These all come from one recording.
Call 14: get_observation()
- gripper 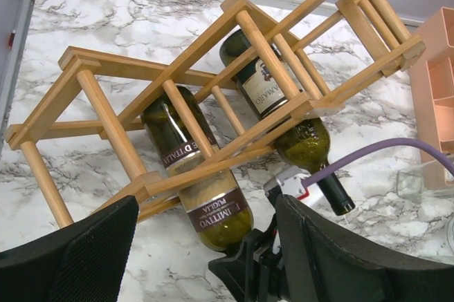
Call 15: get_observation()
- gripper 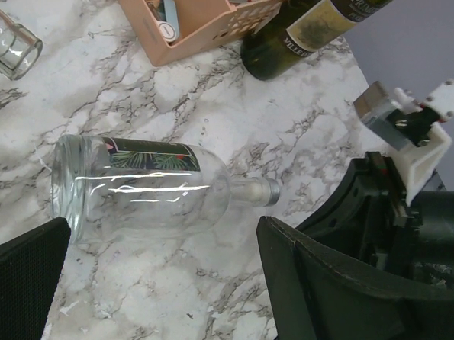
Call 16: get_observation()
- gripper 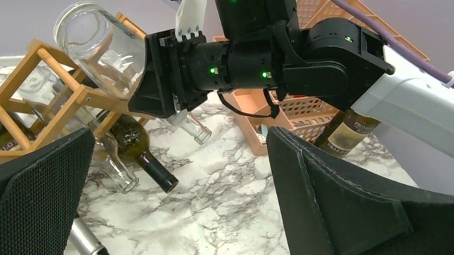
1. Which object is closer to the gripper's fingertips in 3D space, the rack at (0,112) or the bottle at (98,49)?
The bottle.
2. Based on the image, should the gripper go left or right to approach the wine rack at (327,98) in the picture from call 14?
Right.
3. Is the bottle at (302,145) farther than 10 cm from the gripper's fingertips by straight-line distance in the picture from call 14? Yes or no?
Yes.
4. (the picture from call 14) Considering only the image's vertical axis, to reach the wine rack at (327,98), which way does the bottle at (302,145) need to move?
Up.
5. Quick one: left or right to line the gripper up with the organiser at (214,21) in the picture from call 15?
Right.
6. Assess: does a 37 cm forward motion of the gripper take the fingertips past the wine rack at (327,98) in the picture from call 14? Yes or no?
Yes.
